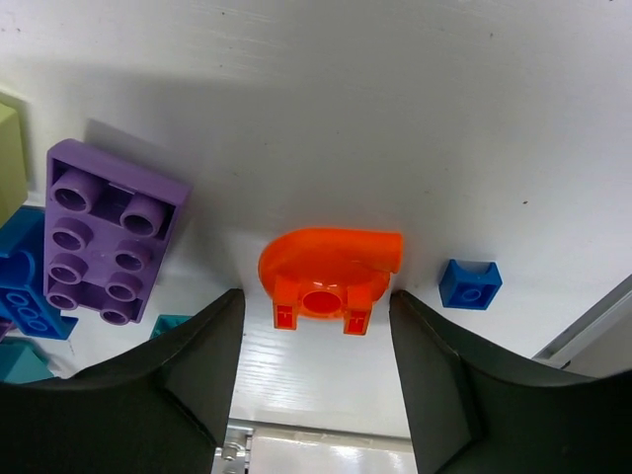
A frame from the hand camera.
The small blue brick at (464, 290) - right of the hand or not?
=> Yes.
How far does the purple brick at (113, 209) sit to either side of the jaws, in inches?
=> Left: 2.1 in.
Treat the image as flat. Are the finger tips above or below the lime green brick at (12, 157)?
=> Below.
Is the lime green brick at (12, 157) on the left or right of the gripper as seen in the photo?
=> Left.
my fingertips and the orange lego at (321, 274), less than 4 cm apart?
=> Yes.
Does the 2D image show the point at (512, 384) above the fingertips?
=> No.
